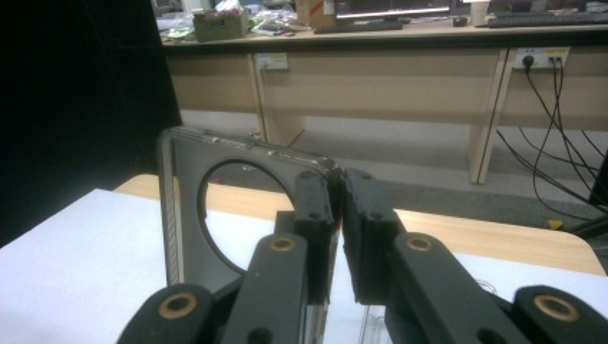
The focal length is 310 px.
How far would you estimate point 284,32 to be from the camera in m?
1.68

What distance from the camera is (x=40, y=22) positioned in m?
1.06

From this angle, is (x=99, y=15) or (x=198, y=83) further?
(x=198, y=83)

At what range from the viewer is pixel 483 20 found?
4.553 feet

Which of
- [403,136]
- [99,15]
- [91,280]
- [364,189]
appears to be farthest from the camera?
[403,136]

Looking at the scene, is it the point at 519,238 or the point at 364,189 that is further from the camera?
the point at 519,238

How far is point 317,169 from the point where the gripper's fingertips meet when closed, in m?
0.009

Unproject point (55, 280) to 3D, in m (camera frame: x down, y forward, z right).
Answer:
(0.142, 0.407, -0.327)

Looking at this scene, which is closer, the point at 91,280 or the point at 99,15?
the point at 91,280

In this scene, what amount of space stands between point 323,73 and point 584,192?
54.11 inches

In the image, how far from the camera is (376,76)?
153.4cm

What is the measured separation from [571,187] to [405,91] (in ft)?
3.02

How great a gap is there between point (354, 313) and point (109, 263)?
1.107ft

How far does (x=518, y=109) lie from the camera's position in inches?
53.73

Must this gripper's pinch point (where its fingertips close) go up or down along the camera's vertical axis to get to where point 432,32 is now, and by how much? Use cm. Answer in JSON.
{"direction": "up", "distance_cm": 57.3}

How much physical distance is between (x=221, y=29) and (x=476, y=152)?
146.7cm

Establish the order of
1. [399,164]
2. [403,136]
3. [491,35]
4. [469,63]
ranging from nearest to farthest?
[491,35]
[469,63]
[399,164]
[403,136]

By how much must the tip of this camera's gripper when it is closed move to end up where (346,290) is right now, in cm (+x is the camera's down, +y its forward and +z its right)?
(12.6, 23.6, 3.9)

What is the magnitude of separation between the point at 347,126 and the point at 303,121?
34.1 cm

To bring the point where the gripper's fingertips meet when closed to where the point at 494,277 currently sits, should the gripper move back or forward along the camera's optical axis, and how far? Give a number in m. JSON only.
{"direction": "forward", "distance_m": 0.234}

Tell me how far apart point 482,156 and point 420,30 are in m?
0.69

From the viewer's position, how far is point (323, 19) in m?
1.71

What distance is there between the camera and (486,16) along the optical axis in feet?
4.75

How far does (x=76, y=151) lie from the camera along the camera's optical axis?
121.3 cm

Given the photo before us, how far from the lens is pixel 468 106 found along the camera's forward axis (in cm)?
146.5

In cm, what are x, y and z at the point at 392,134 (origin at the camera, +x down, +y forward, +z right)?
(-27.5, 222.6, 62.9)

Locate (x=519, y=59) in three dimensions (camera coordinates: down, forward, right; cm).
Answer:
(-46.7, 127.6, 89.0)
